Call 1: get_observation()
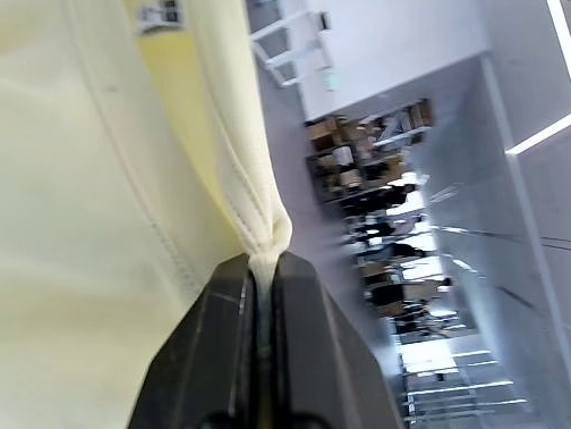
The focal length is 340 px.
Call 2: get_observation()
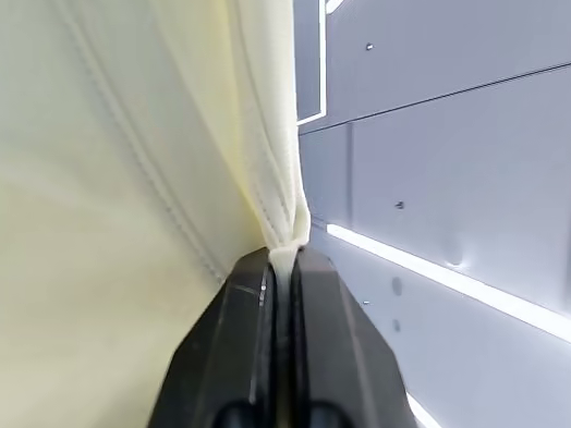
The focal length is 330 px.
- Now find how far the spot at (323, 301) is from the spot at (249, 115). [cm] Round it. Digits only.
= 5
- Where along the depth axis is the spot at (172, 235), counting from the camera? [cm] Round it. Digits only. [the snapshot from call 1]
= 9
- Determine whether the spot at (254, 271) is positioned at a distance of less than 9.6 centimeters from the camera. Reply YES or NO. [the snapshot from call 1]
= YES
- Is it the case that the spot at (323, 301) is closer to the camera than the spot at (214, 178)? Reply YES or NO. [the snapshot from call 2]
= YES
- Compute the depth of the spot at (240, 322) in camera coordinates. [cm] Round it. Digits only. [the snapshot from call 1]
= 6
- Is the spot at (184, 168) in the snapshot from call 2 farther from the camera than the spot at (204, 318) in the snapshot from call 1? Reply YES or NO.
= YES
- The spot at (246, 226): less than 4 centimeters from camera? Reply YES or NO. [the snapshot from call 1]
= NO
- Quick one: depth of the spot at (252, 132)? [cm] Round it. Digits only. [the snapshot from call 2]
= 8
